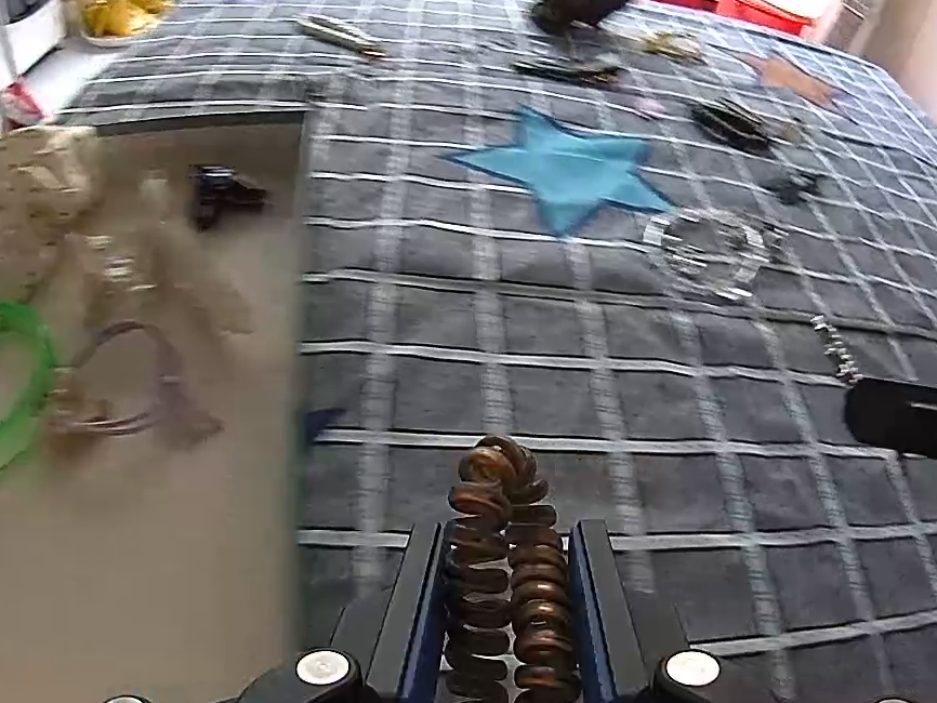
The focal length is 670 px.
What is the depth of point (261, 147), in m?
0.29
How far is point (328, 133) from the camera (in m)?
0.35
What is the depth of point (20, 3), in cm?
122.4
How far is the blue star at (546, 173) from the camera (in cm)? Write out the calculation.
Physical size ~ 11.9 cm
Edge pixels: (462, 151), (672, 207)
Apparent size = sqrt((672 - 462)**2 + (207 - 151)**2) = 217 px
Distance = focal length * physical size / apparent size = 670 * 11.9 / 217 = 36.7 cm
